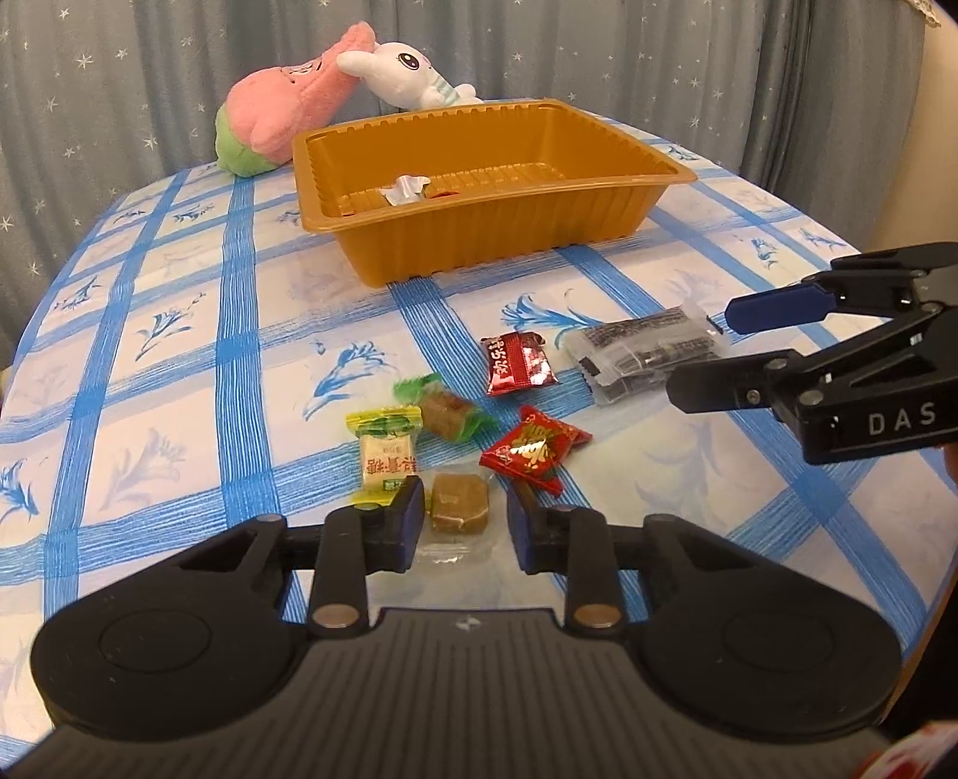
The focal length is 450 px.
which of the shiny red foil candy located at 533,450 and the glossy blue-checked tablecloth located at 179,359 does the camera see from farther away The glossy blue-checked tablecloth.
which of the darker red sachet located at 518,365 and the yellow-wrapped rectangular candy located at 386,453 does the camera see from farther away The darker red sachet.
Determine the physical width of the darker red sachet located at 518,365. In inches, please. 1.1 in.
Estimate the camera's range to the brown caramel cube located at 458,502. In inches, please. 6.3 in.
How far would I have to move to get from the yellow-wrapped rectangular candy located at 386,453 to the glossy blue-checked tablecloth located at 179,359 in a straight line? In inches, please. 6.5 in.
